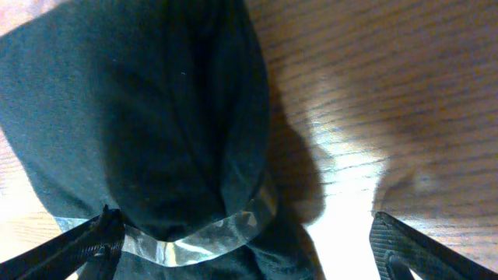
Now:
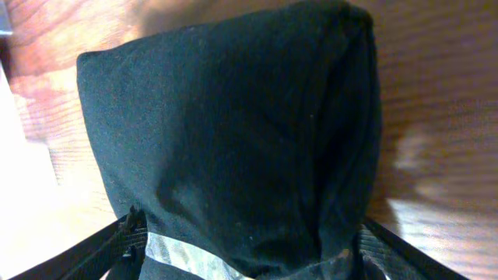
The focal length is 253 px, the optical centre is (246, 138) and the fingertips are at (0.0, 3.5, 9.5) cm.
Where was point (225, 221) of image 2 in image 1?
[122, 187]
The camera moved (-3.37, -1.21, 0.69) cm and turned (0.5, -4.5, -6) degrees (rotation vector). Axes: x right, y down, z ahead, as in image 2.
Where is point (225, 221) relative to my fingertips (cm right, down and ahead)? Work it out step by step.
In image 1: (122, 187)
Lens distortion: small
With the camera's turn undone = (122, 187) rotated by (-0.5, 4.5, 6) degrees = (141, 176)
Parallax in x = 141 - 225 = -84 px
Pixels from centre = 141 - 246 = -105 px
Depth = (focal length * move right - pixels from centre * move ahead) / parallax = (253 * (-3.37) - (-105) * 0.69) / (-84) = (-852.61 - (-72.45)) / (-84) = -780.16 / (-84) = 9.3 cm
Right of the camera = (x - centre x) * depth / focal length = (225 - 246) * 9.3 / 253 = -0.8 cm
Down from the camera = (y - centre y) * depth / focal length = (221 - 138) * 9.3 / 253 = 3.1 cm
Offset = (right, down, depth) - fingertips = (-0.8, 3.1, 9.3) - (0.0, 3.5, 9.5) = (-0.8, -0.4, -0.2) cm
Between the fingers? yes
